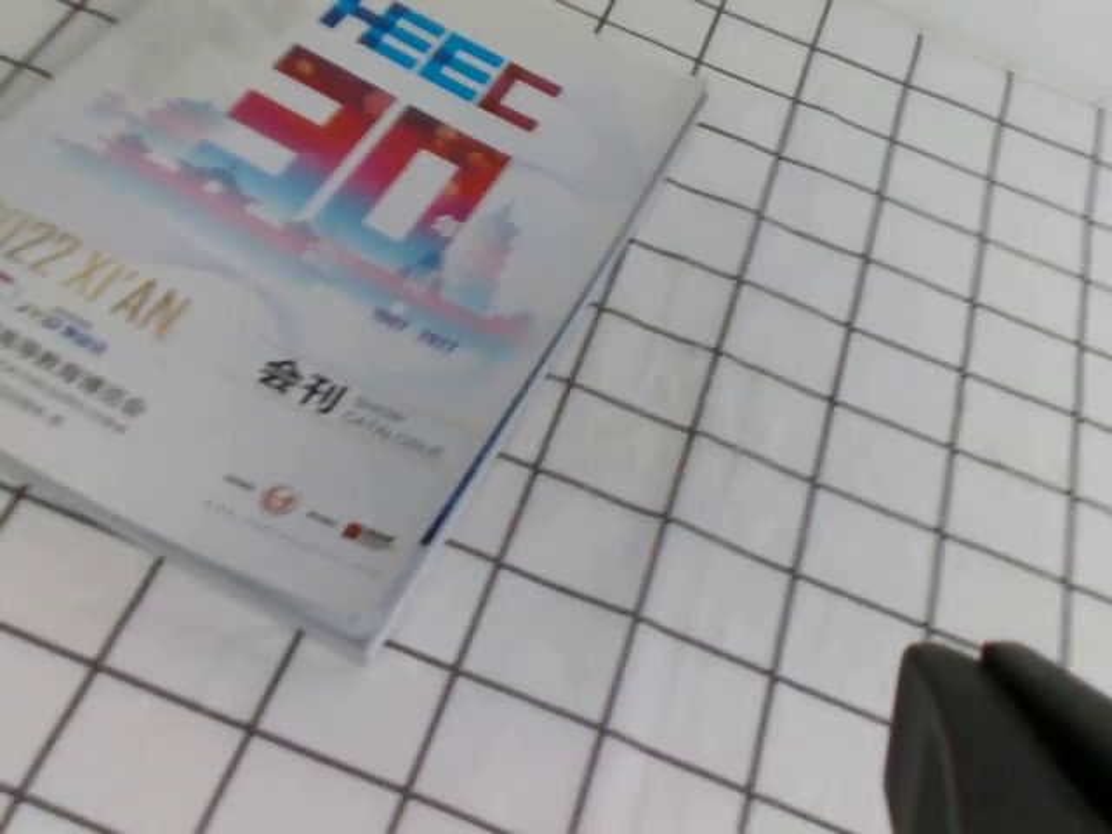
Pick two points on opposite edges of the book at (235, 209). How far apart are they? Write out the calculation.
Real size ≈ 22.3 cm
Edge pixels: (37, 98), (538, 380)
Size in pixels = sqrt((538 - 37)^2 + (380 - 98)^2) = 575 px
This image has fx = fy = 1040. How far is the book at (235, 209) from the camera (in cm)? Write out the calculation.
Distance from the camera = focal length * real size / size in pixels = 1040 * 22.3 / 575 = 40.3 cm
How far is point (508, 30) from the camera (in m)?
0.48
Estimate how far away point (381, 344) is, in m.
0.39
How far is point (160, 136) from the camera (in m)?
0.41
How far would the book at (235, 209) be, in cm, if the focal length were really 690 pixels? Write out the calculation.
Distance from the camera = focal length * real size / size in pixels = 690 * 22.3 / 575 = 26.8 cm
